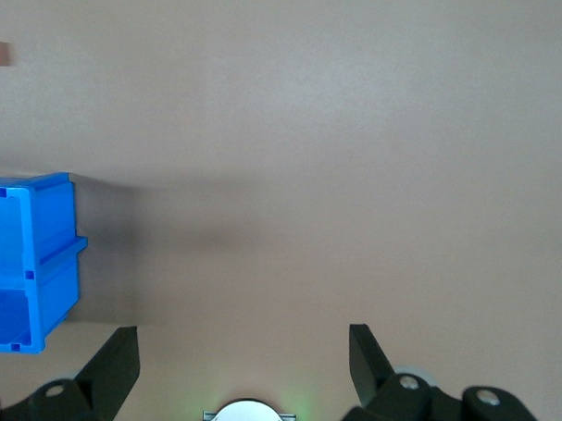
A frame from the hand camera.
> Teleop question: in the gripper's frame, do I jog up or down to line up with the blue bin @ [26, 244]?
down
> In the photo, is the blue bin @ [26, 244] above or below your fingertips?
above
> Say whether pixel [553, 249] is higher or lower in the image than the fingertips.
higher
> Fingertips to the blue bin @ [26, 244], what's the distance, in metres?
0.447
